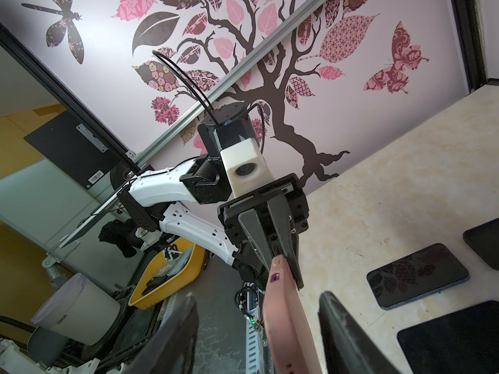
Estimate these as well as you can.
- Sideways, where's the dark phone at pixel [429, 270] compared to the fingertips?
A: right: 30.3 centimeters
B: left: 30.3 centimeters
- A
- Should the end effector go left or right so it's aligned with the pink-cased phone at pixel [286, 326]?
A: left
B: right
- B
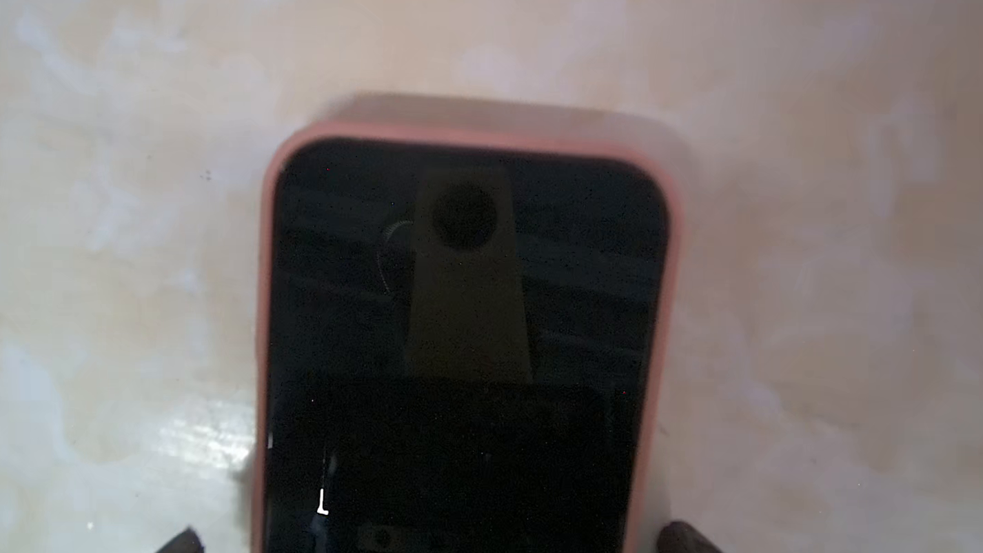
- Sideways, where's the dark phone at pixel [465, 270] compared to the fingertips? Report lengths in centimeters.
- Right: 0.8 centimeters.
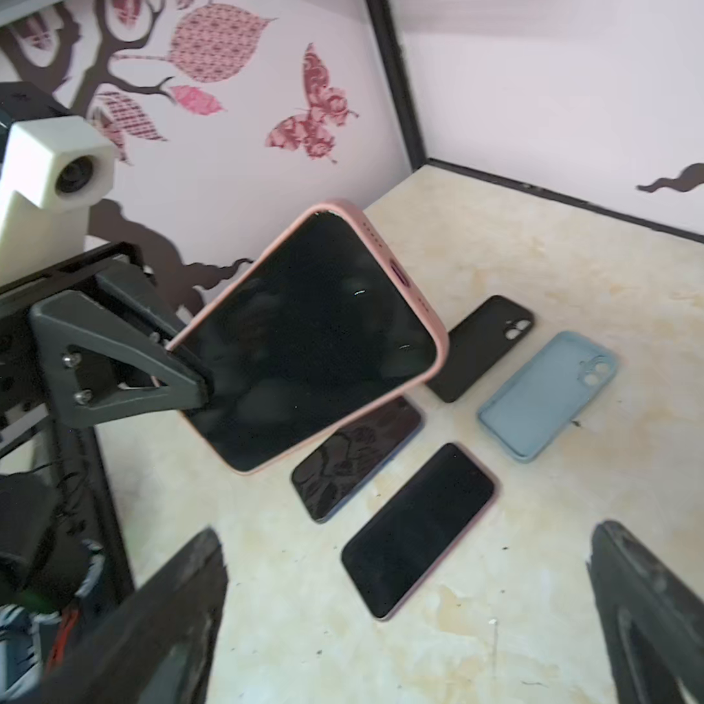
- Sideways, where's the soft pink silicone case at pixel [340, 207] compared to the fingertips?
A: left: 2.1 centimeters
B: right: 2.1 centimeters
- A
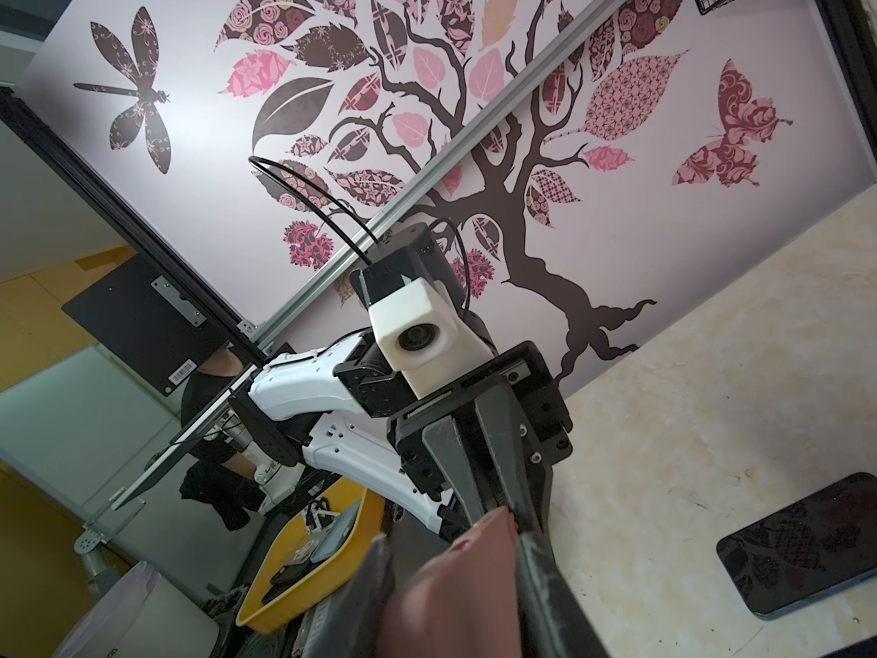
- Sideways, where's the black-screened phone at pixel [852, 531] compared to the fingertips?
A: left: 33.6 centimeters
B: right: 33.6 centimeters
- B
